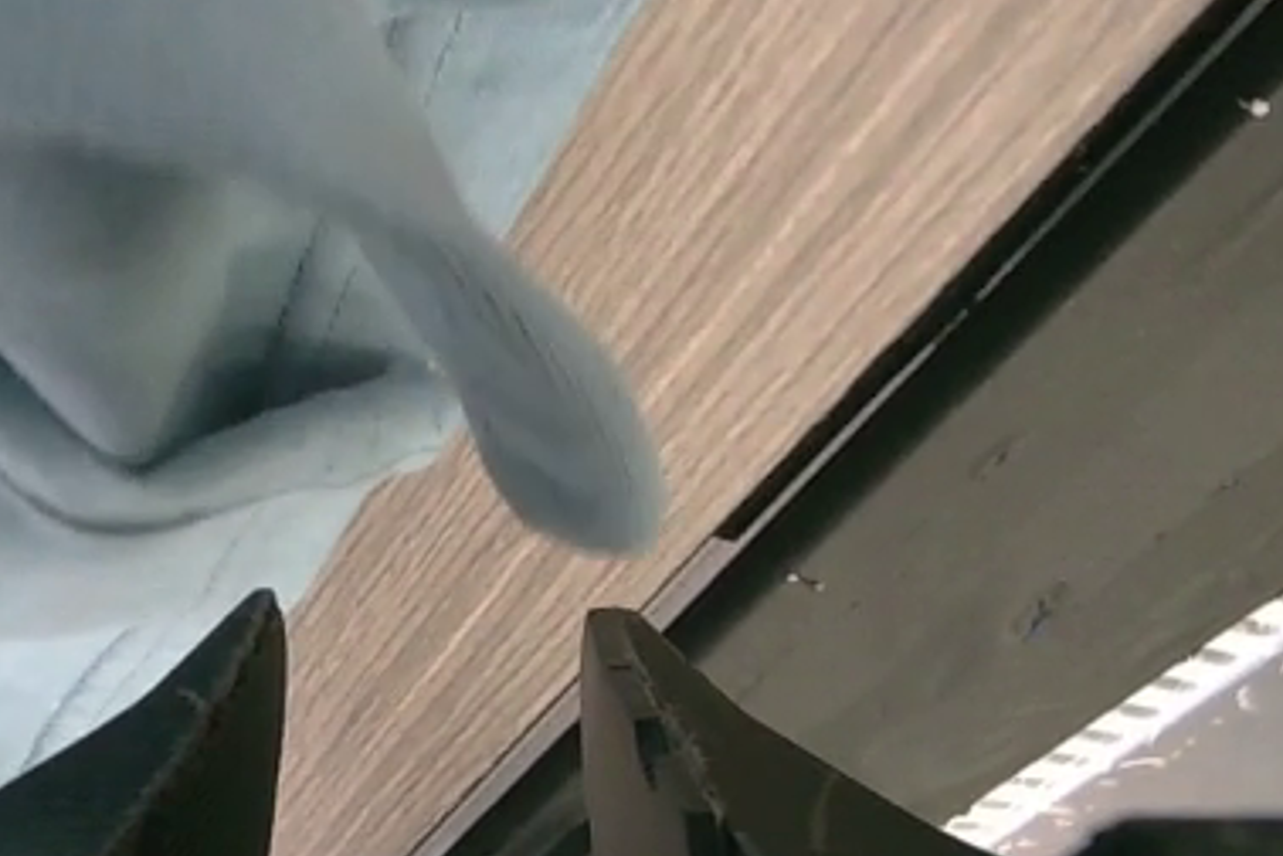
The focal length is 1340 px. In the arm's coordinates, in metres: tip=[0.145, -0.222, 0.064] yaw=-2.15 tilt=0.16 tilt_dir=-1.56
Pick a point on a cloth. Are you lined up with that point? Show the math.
Cloth: pixel (42, 358)
Going straight down, the gripper lands at: (403, 379)
Gap right in the image ~ -0.040 m
Gap up in the image ~ 0.026 m
Image right, in the arm's axes = (cos(yaw), sin(yaw)) = (cos(-2.15), sin(-2.15)) = (-0.547, -0.837)
Image up, in the arm's axes = (-sin(yaw), cos(yaw)) = (0.837, -0.547)
Move = gap right * image right + gap up * image up = -0.040 * (-0.547, -0.837) + 0.026 * (0.837, -0.547) = (0.044, 0.019) m
Goal = tip + move = (0.145, -0.222) + (0.044, 0.019) = (0.189, -0.203) m
Distance to move = sqrt(0.044**2 + 0.019**2) = 0.048 m
Lined up (within 0.02 m)? 0.048 >= 0.02, so no
